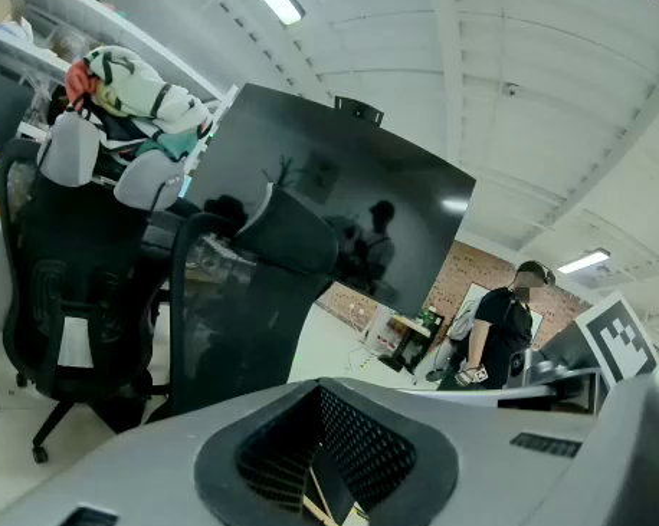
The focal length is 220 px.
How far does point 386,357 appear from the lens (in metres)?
3.58

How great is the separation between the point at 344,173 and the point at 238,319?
71.9 cm

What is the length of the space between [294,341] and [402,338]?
344.0cm

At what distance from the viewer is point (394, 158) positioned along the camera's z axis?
89.2 cm

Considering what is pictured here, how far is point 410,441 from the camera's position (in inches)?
2.03

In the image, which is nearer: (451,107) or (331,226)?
(331,226)

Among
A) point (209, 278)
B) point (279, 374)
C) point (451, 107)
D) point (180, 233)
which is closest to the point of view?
point (180, 233)

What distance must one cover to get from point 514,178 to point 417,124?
54.43 inches

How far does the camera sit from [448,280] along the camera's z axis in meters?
3.87

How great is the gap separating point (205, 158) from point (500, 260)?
4.80 metres

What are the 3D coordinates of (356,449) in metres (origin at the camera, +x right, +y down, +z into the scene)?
(0.012, 0.076, 0.073)

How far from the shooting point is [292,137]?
899mm

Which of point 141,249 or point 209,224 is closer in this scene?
point 209,224

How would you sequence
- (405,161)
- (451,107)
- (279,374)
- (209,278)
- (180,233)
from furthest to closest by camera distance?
(451,107) → (405,161) → (279,374) → (209,278) → (180,233)

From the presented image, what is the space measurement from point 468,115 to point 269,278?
2454mm

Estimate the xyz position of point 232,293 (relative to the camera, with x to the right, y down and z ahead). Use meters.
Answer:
(-0.233, 0.074, 0.491)

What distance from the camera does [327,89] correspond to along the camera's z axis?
7.514 ft

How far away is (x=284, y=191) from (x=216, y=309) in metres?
0.32

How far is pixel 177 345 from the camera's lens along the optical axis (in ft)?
1.25

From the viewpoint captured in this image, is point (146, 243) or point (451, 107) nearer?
point (146, 243)

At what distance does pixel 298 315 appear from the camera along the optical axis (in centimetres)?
72.1

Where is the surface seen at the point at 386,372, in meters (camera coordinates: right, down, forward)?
(0.879, 1.683, 3.065)

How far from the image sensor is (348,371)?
2.68 m
